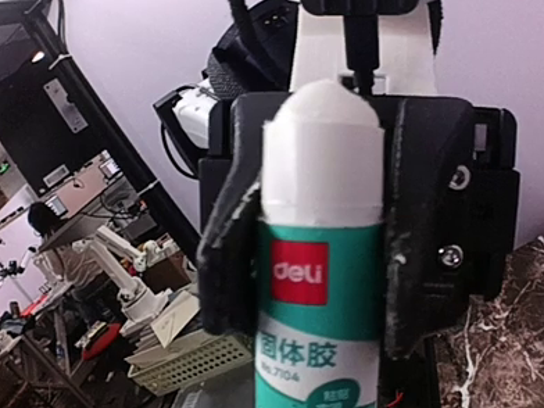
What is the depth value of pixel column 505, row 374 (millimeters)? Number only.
452
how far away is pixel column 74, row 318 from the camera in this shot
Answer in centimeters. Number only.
341.5
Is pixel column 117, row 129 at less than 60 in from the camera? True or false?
true
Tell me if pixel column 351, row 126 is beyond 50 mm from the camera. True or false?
true
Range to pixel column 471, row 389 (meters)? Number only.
0.470
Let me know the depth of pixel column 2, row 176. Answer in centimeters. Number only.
440.4
